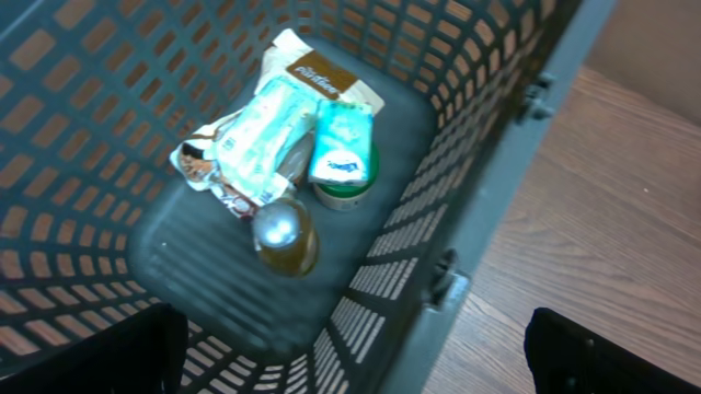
Weighing pixel 608,122 against pixel 454,265 for camera distance, the nearer is pixel 454,265.
Along the camera's viewing axis, pixel 577,263 is 17.4 inches out.
Along the camera's viewing axis, pixel 167,118 is 13.5 inches out.
Of pixel 352,135 and pixel 168,164, the one sitting further away is pixel 168,164.
The estimated depth of pixel 168,279 from the camera is 15.0 inches.
Straight-line distance, pixel 168,279 to pixel 352,135: 10.0 inches.
Measured point to point, pixel 577,263 and pixel 454,265 are 14.9 inches apart.
The actual distance between pixel 168,164 and pixel 608,122 is close to 22.6 inches.
